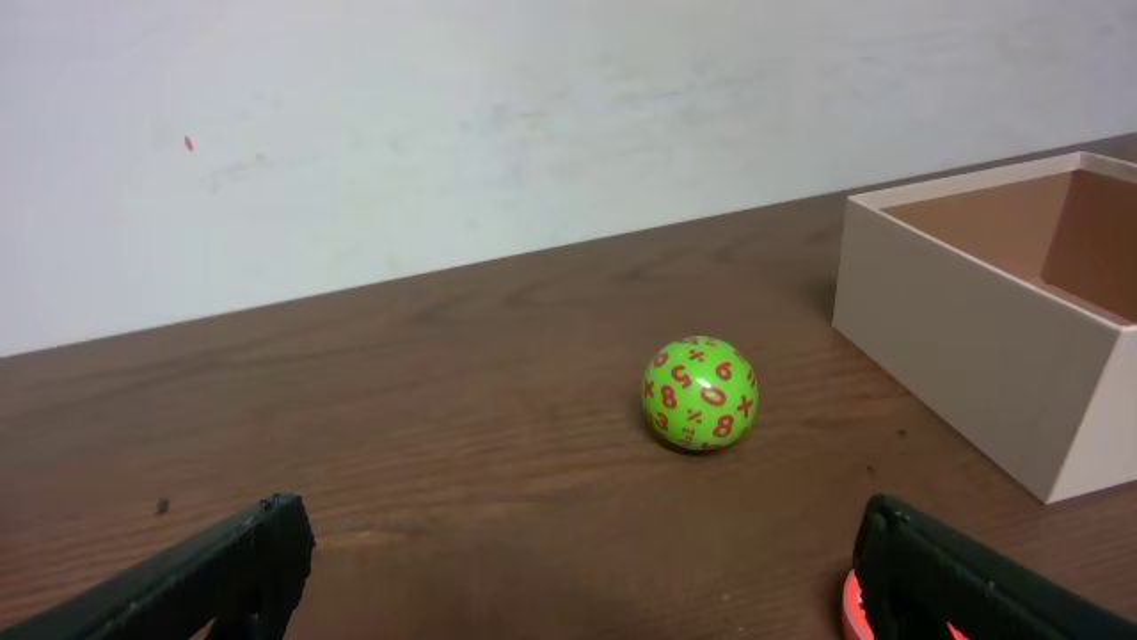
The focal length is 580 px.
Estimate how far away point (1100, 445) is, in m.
0.264
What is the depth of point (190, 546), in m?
0.072
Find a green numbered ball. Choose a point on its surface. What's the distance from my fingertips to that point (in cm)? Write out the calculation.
Where the fingertips would meet: pixel (566, 525), depth ≈ 9.5 cm
Green numbered ball: pixel (700, 383), depth ≈ 30.9 cm
Forward = object depth − fingertip depth = 30.9 − 9.5 = 21.4 cm
Right of the fingertips ≈ 6.9 cm
Down from the fingertips ≈ -0.1 cm
Straight-line distance = √(forward² + right² + down²) = √(21.4² + 6.9² + (-0.1)²) = 22.5 cm
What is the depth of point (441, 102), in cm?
53.2
